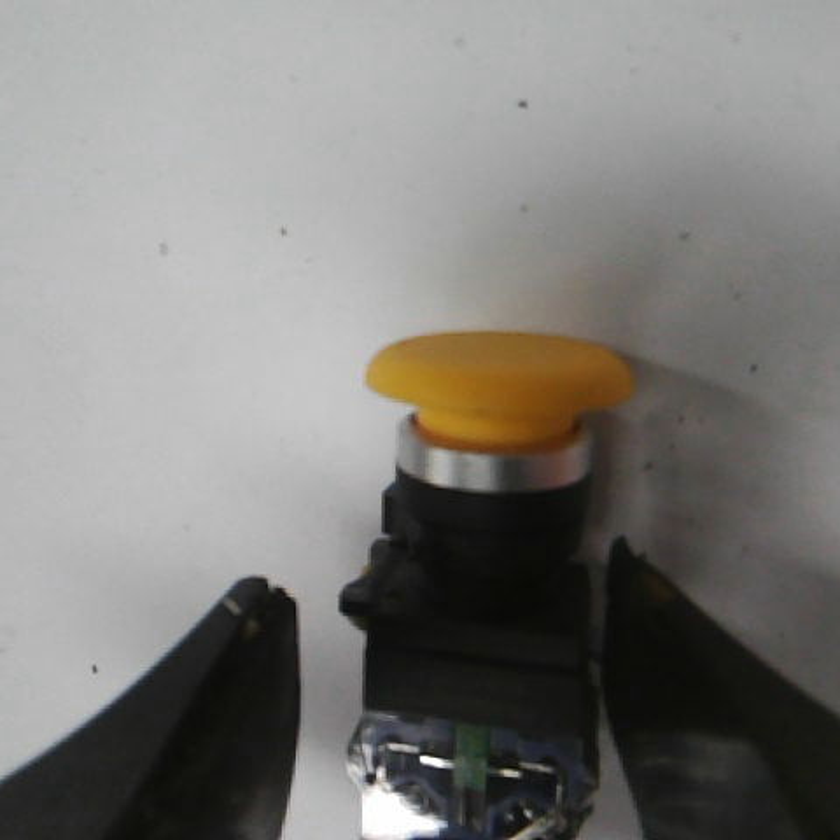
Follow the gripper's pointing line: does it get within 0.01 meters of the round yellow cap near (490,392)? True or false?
false
